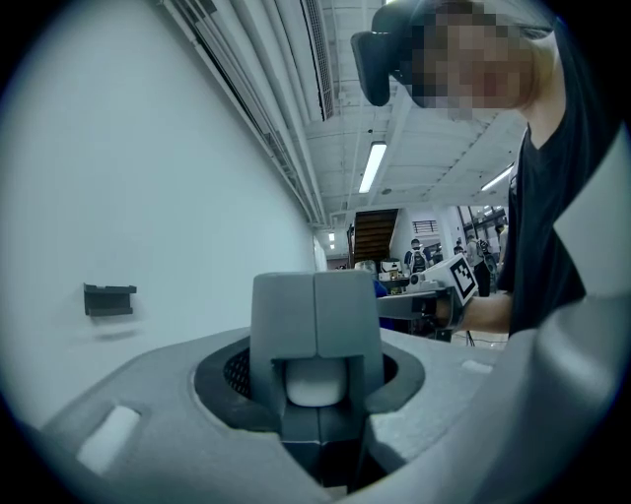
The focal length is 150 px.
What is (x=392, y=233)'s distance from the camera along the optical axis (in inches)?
162.35

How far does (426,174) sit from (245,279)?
368.8 centimetres

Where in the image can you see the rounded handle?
(313, 381)

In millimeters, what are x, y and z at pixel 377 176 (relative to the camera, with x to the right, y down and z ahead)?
(1179, -1297, 2378)

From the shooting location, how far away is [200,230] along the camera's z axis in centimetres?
71.0

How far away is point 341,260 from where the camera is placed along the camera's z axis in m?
4.838

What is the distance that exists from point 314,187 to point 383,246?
3.153m

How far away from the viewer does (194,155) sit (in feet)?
2.108

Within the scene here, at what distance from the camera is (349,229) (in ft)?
13.937

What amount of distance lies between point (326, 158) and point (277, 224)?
53.30 inches

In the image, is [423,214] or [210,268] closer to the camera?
[210,268]

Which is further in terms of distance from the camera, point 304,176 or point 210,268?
point 304,176

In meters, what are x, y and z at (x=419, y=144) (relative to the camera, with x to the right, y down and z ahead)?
(1.694, -1.645, 1.728)

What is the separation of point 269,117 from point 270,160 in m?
0.639

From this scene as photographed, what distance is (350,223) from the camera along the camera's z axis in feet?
13.505

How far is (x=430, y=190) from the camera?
298.7cm

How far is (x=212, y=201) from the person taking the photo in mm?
812

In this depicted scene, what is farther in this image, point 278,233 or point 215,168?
point 278,233
